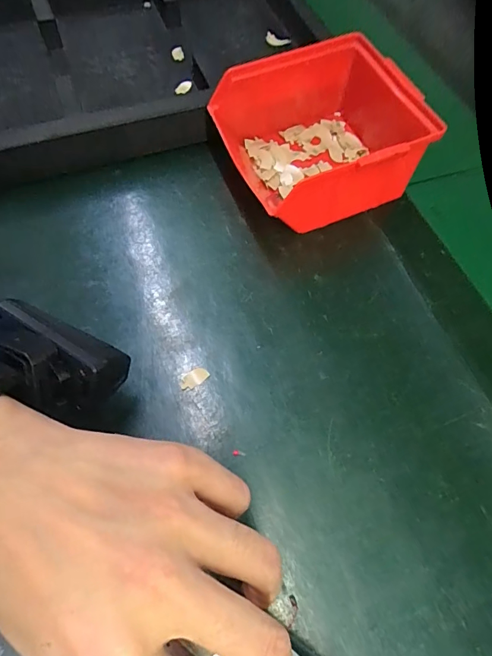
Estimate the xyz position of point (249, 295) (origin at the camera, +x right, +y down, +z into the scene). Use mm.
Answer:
(3, -23, 282)

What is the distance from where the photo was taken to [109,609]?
0.396ft

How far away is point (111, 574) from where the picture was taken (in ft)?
0.413

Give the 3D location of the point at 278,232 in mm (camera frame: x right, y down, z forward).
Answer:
(25, -74, 304)

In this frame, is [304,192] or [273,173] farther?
[273,173]

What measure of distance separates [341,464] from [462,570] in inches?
3.28

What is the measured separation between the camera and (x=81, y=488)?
0.145 m

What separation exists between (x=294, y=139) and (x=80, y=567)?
1.087ft

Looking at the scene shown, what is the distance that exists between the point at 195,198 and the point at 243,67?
0.098m

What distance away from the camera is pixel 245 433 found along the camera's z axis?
23.9 cm

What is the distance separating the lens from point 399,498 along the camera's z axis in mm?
229

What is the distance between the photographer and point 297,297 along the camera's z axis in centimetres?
28.2

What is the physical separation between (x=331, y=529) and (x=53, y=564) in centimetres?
14.9

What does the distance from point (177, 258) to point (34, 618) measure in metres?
0.221

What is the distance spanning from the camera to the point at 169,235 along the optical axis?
0.300 metres

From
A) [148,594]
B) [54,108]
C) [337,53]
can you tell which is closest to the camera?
[148,594]

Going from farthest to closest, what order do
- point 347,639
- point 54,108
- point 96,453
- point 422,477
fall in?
point 54,108
point 422,477
point 347,639
point 96,453

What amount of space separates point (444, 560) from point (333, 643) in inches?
2.99

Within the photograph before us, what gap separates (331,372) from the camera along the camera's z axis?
26.0 centimetres

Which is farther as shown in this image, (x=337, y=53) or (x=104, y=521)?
(x=337, y=53)

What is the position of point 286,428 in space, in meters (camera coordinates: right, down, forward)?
(0.025, 0.062, 0.241)

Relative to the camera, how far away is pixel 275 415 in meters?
0.244
